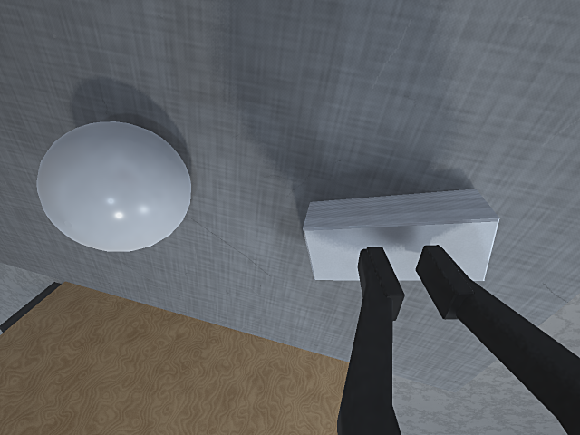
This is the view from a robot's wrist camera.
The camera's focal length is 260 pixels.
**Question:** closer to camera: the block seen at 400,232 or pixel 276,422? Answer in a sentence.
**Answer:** Of the block seen at 400,232 and pixel 276,422, the one in front from the camera's view is the block seen at 400,232.

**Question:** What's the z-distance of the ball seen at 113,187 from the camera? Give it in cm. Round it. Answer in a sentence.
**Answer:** The distance from the camera to the ball seen at 113,187 is 11 cm.

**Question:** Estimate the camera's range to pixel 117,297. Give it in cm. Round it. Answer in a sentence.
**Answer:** From the viewpoint of this photo, pixel 117,297 is 64 cm away.

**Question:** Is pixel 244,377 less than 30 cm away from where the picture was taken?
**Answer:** no

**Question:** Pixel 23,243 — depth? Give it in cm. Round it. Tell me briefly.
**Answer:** Pixel 23,243 is at a depth of 25 cm.

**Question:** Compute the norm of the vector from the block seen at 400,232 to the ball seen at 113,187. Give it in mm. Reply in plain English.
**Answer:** Straight-line distance, the block seen at 400,232 to the ball seen at 113,187: 128 mm.

